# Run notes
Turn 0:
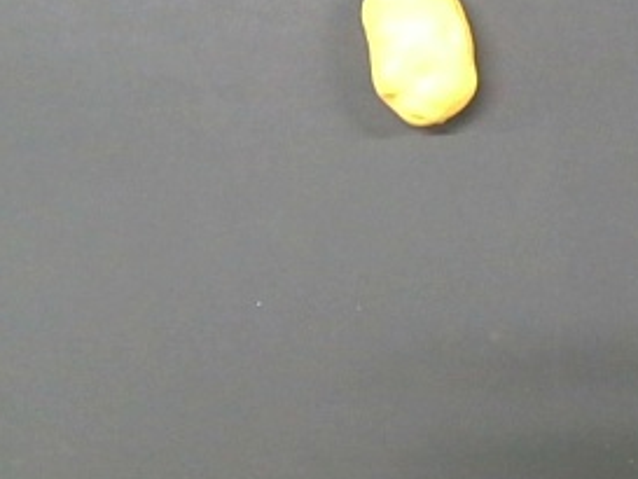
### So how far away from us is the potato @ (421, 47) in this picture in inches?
20.8 in.

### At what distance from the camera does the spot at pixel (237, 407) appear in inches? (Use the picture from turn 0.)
24.8 in.

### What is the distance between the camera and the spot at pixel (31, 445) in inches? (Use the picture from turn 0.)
25.7 in.

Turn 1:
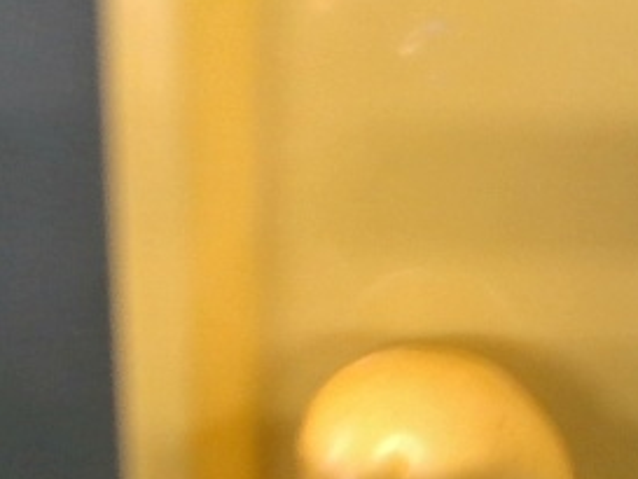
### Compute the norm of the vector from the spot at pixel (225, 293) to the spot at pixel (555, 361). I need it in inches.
3.2 in.

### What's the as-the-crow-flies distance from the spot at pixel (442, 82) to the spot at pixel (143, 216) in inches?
2.9 in.

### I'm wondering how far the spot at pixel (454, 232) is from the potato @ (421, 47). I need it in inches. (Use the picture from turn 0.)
5.1 in.

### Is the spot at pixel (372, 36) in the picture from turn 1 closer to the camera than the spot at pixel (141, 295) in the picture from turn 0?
Yes.

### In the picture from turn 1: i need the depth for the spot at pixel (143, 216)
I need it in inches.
7.8 in.

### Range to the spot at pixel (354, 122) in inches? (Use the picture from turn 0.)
23.1 in.

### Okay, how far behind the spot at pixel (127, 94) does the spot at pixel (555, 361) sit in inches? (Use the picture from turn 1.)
1.2 in.

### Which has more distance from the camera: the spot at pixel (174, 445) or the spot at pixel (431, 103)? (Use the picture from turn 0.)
The spot at pixel (174, 445).

